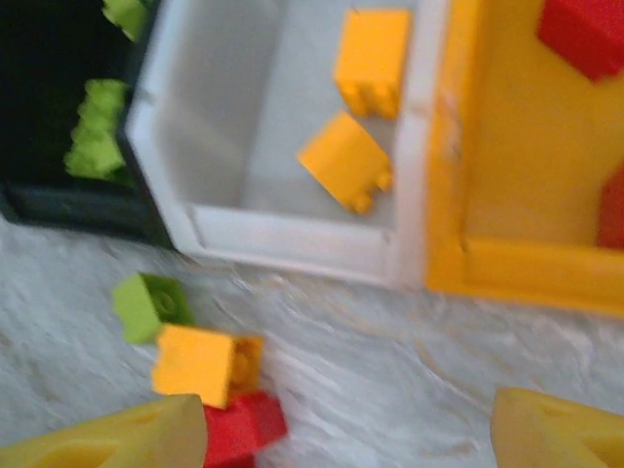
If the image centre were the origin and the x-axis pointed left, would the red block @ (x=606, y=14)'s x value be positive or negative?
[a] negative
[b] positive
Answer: a
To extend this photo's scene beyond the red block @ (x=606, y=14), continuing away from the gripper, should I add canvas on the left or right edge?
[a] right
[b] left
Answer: a
